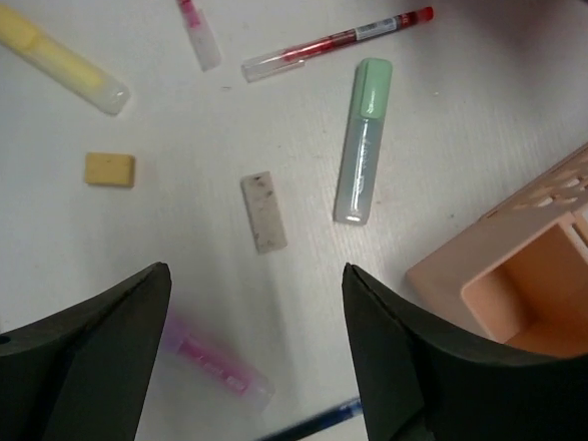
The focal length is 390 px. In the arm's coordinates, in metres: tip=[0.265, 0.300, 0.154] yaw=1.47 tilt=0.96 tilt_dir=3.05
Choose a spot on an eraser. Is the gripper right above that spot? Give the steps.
Eraser: pixel (261, 202)
Spot straight below the gripper: (264, 266)
Offset right in the image ≈ -0.003 m
Offset up in the image ≈ 0.045 m
Image right, in the arm's axes = (cos(yaw), sin(yaw)) = (cos(1.47), sin(1.47)) = (0.101, 0.995)
Image up, in the arm's axes = (-sin(yaw), cos(yaw)) = (-0.995, 0.101)
Move = offset right * image right + offset up * image up = -0.003 * (0.101, 0.995) + 0.045 * (-0.995, 0.101) = (-0.045, 0.002) m
New position = tip + move = (0.265, 0.300) + (-0.045, 0.002) = (0.220, 0.302) m
Distance to move = sqrt((-0.045)^2 + 0.002^2) = 0.045 m
Lined up (within 0.02 m)? 0.045 >= 0.02, so no
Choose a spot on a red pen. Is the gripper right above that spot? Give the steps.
Red pen: pixel (256, 68)
Spot straight below the gripper: (264, 266)
Offset right in the image ≈ -0.008 m
Offset up in the image ≈ 0.145 m
Image right, in the arm's axes = (cos(yaw), sin(yaw)) = (cos(1.47), sin(1.47)) = (0.101, 0.995)
Image up, in the arm's axes = (-sin(yaw), cos(yaw)) = (-0.995, 0.101)
Move = offset right * image right + offset up * image up = -0.008 * (0.101, 0.995) + 0.145 * (-0.995, 0.101) = (-0.145, 0.007) m
New position = tip + move = (0.265, 0.300) + (-0.145, 0.007) = (0.120, 0.307) m
Distance to move = sqrt((-0.145)^2 + 0.007^2) = 0.145 m
Lined up (within 0.02 m)? 0.145 >= 0.02, so no
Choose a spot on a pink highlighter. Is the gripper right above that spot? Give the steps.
Pink highlighter: pixel (181, 339)
Spot straight below the gripper: (264, 266)
Offset right in the image ≈ -0.057 m
Offset up in the image ≈ -0.051 m
Image right, in the arm's axes = (cos(yaw), sin(yaw)) = (cos(1.47), sin(1.47)) = (0.101, 0.995)
Image up, in the arm's axes = (-sin(yaw), cos(yaw)) = (-0.995, 0.101)
Move = offset right * image right + offset up * image up = -0.057 * (0.101, 0.995) + (-0.051) * (-0.995, 0.101) = (0.045, -0.062) m
New position = tip + move = (0.265, 0.300) + (0.045, -0.062) = (0.310, 0.238) m
Distance to move = sqrt(0.045^2 + (-0.062)^2) = 0.077 m
Lined up (within 0.02 m)? 0.077 >= 0.02, so no
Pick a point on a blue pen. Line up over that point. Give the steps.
Blue pen: pixel (350, 409)
Spot straight below the gripper: (264, 266)
Offset right in the image ≈ 0.061 m
Offset up in the image ≈ -0.100 m
Image right, in the arm's axes = (cos(yaw), sin(yaw)) = (cos(1.47), sin(1.47)) = (0.101, 0.995)
Image up, in the arm's axes = (-sin(yaw), cos(yaw)) = (-0.995, 0.101)
Move = offset right * image right + offset up * image up = 0.061 * (0.101, 0.995) + (-0.100) * (-0.995, 0.101) = (0.106, 0.051) m
New position = tip + move = (0.265, 0.300) + (0.106, 0.051) = (0.371, 0.351) m
Distance to move = sqrt(0.106^2 + 0.051^2) = 0.118 m
Already lined up (within 0.02 m)? 0.118 >= 0.02, so no
